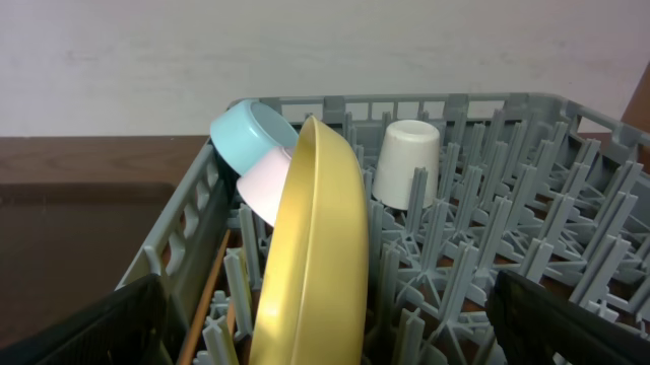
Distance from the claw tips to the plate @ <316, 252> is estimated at 0.019 m.
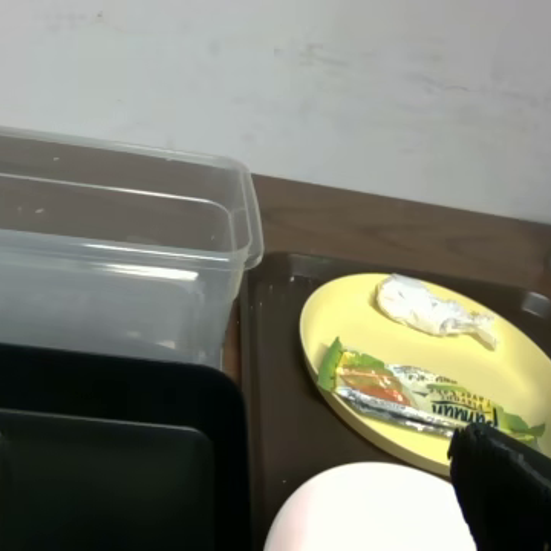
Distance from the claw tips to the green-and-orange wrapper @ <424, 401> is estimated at 0.254 m.
